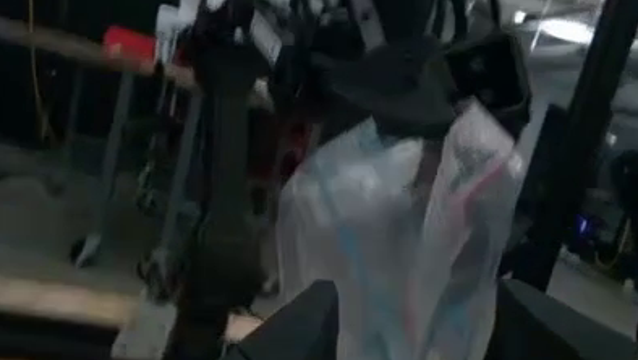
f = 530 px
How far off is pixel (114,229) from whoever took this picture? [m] approx. 3.07 m
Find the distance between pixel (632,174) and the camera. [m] approx. 0.68 m
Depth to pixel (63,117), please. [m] approx. 3.81 m
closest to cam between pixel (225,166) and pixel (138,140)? pixel (225,166)
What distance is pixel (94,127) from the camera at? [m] approx. 3.75 m
